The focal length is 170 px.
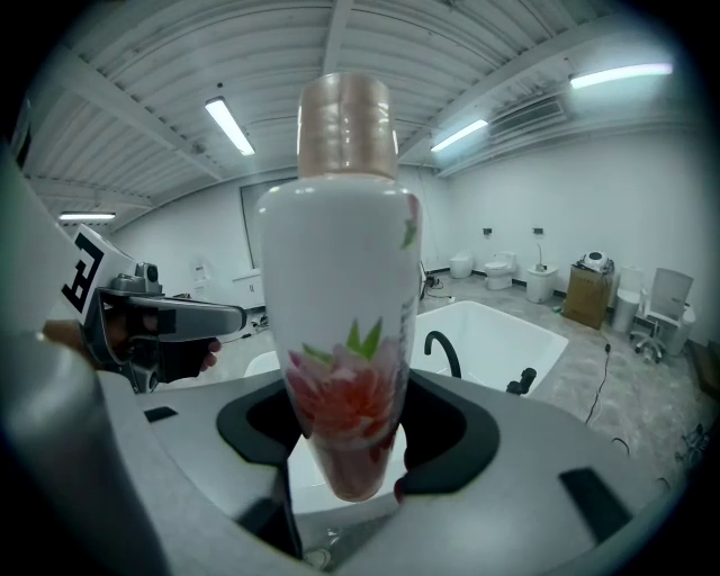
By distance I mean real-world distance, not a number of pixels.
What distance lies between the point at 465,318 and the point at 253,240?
12.735 feet

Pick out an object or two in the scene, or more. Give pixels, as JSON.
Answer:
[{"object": "tan cap", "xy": [345, 124]}]

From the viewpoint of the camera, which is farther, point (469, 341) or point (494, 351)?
point (469, 341)

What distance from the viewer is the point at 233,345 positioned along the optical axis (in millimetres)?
1992

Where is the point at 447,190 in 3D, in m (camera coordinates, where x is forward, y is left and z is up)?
(3.887, -2.306, 2.505)

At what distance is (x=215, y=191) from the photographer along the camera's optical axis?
2733 mm

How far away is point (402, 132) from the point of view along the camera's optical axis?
2384mm

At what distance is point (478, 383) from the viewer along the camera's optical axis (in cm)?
89.4

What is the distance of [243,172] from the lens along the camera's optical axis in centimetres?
264.7

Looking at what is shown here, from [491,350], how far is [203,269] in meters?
4.65

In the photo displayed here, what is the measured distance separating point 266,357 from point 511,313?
2897mm

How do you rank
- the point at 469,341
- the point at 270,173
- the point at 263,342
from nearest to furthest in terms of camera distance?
the point at 469,341 < the point at 263,342 < the point at 270,173

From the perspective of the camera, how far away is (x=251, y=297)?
9.558 ft

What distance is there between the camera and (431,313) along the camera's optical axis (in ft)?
3.58

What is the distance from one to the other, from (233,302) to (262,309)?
2.872 ft

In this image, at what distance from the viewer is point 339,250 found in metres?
0.05

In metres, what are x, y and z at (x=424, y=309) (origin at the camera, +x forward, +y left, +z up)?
(2.462, -0.974, -0.375)

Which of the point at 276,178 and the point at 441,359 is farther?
the point at 276,178
